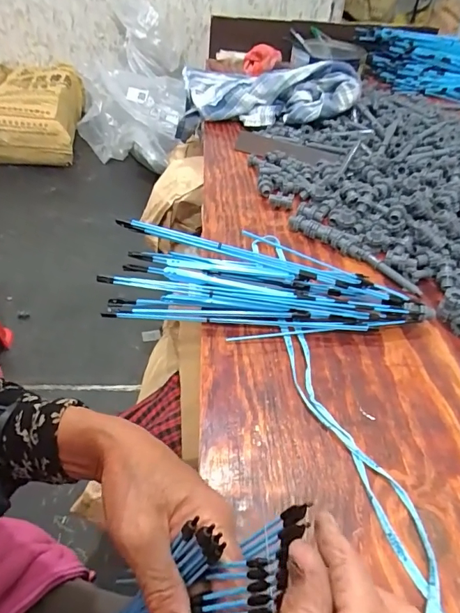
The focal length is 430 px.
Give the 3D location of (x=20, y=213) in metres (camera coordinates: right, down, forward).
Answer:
(-1.087, -0.485, 2.150)

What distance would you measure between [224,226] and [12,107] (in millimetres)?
2354

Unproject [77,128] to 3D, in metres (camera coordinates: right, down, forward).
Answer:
(-0.949, -1.105, 2.546)

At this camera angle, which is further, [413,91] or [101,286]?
[101,286]

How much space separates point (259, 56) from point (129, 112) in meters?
1.257

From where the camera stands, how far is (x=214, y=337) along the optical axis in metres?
0.472

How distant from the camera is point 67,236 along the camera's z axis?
1970 mm

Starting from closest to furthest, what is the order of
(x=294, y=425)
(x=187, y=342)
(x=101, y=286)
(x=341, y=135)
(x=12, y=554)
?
1. (x=294, y=425)
2. (x=12, y=554)
3. (x=187, y=342)
4. (x=341, y=135)
5. (x=101, y=286)

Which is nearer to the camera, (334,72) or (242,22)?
(334,72)

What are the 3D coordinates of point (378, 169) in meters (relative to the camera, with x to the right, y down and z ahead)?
(0.242, -0.226, 0.693)

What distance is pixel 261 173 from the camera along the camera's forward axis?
0.721 m

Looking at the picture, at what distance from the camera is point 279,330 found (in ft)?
1.572

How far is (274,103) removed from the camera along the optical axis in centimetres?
89.3

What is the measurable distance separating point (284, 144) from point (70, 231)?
57.39 inches

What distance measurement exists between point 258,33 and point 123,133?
1226mm

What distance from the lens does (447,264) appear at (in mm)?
549

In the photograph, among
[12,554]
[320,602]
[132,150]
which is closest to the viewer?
[320,602]

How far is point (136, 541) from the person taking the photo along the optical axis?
245 millimetres

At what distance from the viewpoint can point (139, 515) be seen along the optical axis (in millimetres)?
252

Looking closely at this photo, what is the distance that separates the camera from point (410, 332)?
0.502 metres

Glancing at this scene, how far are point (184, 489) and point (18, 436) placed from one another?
14.6 cm

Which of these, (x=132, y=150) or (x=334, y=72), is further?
(x=132, y=150)

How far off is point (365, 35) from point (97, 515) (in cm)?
144.9
